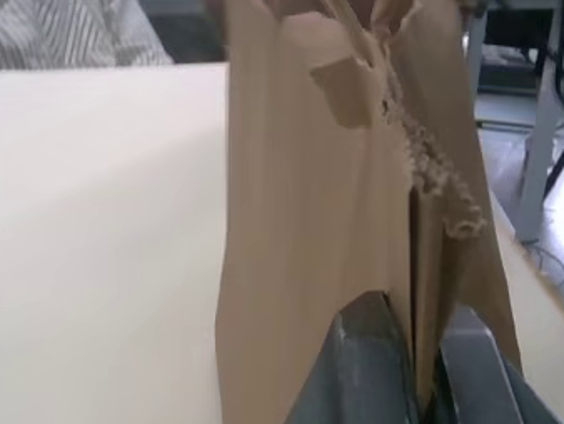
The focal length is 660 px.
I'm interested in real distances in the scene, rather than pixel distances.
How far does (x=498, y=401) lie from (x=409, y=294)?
0.049 ft

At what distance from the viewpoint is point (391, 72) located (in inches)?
3.69

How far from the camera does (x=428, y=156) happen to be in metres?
0.076

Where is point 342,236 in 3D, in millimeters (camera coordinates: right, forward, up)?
(10, 102, -4)

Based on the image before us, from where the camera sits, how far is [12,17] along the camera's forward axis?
2.933ft

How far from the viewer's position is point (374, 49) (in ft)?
0.320

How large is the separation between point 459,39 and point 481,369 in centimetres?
6.7

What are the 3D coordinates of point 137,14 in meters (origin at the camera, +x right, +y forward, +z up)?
(-0.216, 1.031, 0.297)

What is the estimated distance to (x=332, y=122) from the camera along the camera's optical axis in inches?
4.15

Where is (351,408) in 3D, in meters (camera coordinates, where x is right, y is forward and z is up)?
(0.007, 0.064, -0.019)

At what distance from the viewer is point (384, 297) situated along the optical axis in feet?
0.256

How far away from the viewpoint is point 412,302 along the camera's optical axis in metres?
0.072

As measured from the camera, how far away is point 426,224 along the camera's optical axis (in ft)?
0.237

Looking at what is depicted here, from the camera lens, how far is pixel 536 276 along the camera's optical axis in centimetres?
36.3

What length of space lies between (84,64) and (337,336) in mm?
954
